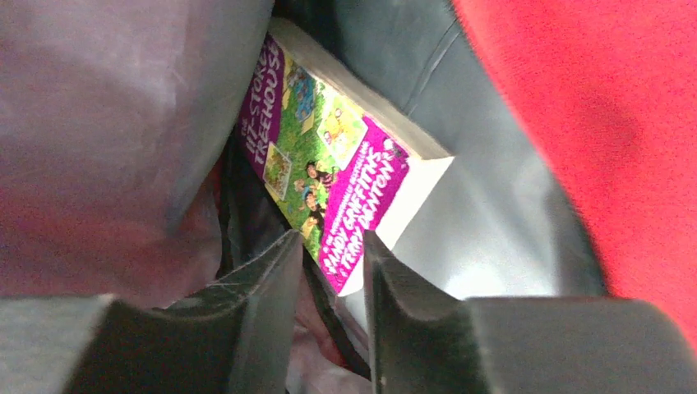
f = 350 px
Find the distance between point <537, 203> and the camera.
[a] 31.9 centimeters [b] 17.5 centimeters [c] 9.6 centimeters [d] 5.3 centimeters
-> b
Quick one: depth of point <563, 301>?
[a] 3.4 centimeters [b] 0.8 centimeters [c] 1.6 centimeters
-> a
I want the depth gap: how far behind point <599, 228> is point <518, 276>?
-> 2.9 centimeters
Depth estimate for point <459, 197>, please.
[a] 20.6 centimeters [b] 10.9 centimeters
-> a
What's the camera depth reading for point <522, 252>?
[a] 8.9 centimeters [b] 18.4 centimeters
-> b
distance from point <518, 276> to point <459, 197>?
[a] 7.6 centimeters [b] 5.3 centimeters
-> b
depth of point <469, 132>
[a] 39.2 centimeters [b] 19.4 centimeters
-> b
